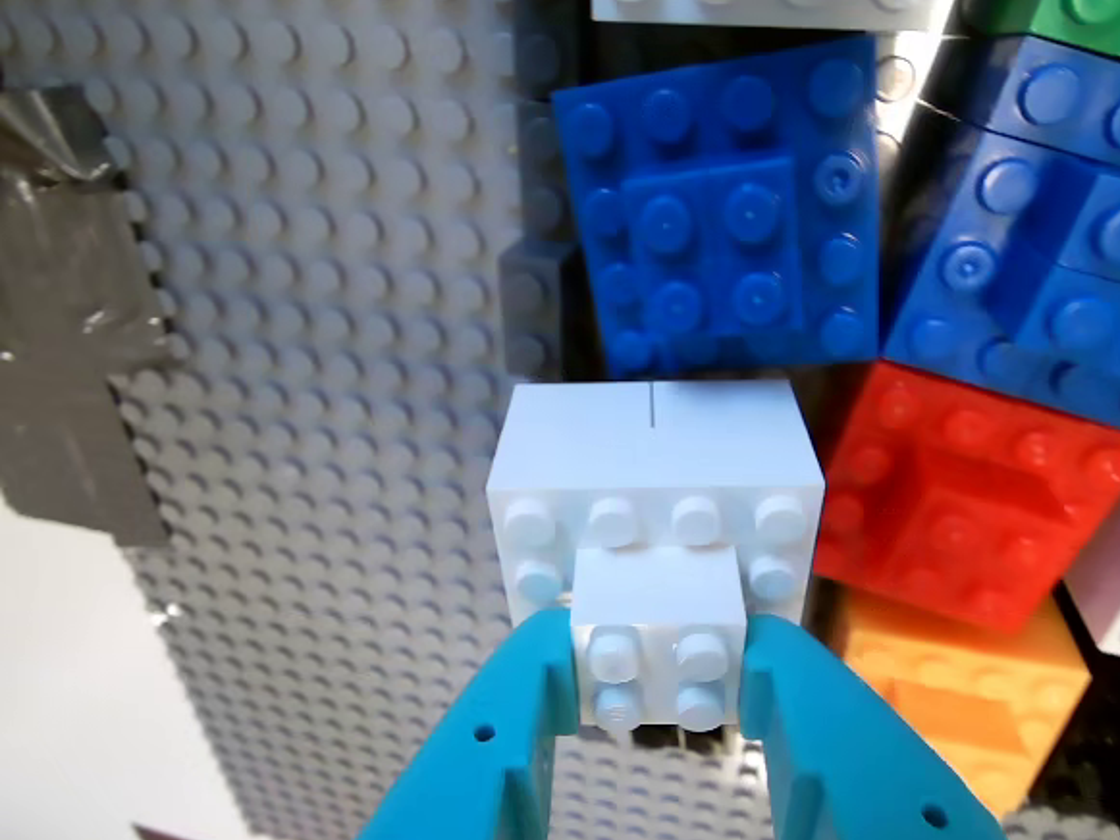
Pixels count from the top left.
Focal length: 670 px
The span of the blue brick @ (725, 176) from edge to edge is 2.9 centimetres.
